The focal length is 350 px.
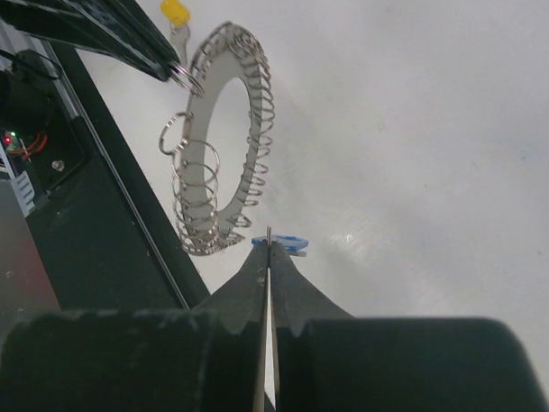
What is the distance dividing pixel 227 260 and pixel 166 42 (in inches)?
9.28

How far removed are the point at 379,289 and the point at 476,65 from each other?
0.217 m

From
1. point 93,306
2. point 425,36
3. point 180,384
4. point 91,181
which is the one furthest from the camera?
point 91,181

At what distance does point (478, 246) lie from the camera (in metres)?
0.289

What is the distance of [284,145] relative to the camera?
0.351m

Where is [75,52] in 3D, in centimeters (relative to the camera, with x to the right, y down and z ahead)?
(-25.9, -20.0, 45.3)

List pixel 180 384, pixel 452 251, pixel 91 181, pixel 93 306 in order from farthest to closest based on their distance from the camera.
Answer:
pixel 91 181 > pixel 93 306 > pixel 452 251 > pixel 180 384

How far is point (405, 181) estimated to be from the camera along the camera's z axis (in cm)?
31.3

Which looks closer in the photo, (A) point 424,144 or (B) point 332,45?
(A) point 424,144

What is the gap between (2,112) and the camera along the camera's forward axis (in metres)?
0.379

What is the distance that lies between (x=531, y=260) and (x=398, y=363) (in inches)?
12.38

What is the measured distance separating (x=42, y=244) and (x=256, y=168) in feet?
0.910

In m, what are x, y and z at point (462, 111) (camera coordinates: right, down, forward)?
(0.166, -0.083, 0.308)

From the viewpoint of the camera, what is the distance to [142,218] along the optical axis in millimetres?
388

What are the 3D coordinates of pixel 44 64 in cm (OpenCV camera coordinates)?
(-29.9, -18.4, 45.2)

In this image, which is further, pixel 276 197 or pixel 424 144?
pixel 276 197

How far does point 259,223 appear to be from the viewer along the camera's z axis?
0.346 meters

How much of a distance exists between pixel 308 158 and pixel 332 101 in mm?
60

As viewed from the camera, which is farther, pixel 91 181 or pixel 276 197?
pixel 91 181

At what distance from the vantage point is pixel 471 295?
28.5cm

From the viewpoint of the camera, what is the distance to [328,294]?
31.7 cm

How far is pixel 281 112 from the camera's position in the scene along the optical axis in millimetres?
357

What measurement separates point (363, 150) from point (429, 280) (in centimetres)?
12.9
